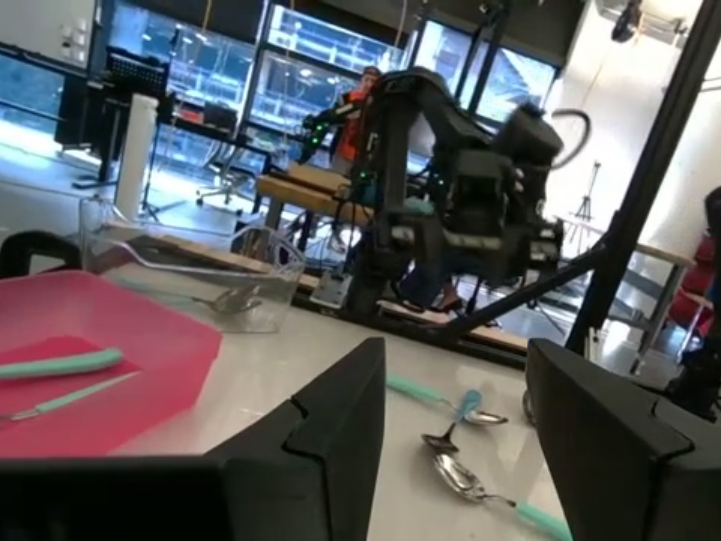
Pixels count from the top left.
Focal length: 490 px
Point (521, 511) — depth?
425 mm
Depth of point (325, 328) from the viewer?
724 mm
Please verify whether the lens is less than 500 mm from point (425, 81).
No
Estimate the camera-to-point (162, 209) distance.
3736 mm
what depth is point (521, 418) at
611 mm
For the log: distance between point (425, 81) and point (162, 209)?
3395 mm
